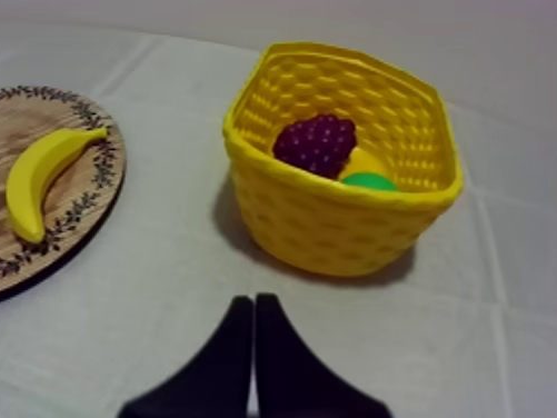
The real-world distance between the point at <21, 92> and the point at <495, 86> is approximately 0.668 metres.
Relative to the camera, the point at <486, 127> sits at a depth of 0.588 metres.
Between the point at <21, 92> and the point at <479, 315>, the greater distance from the camera belongs to the point at <21, 92>.
The point at <354, 191> sits 0.255 metres from the camera.
Between the point at <504, 75> and the point at <109, 83>, the one more in the foreground is the point at <109, 83>.
The actual distance between the point at <109, 83> and the point at <479, 315> is close to 0.475 metres.
The distance of the point at <354, 191> from the point at <504, 75> is about 0.498 metres.
